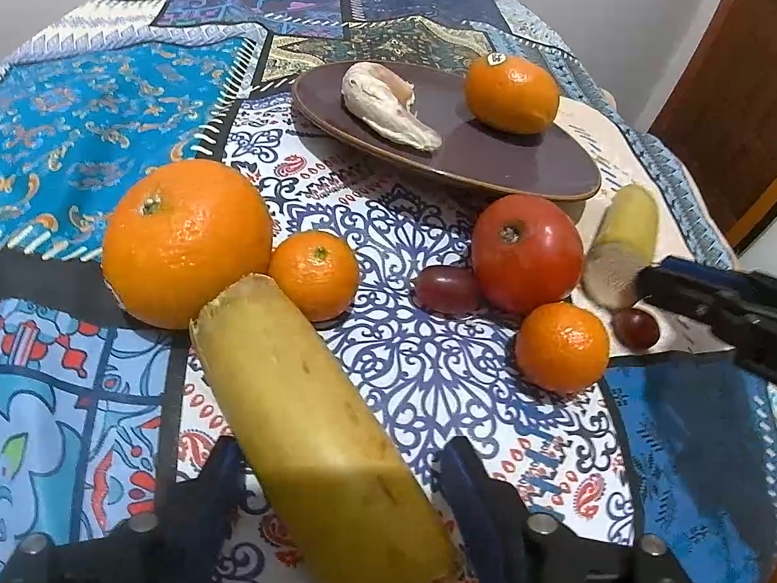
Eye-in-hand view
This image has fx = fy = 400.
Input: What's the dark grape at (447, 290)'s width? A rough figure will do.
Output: 3 cm
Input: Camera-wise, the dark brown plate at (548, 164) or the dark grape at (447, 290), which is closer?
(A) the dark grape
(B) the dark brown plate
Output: (A)
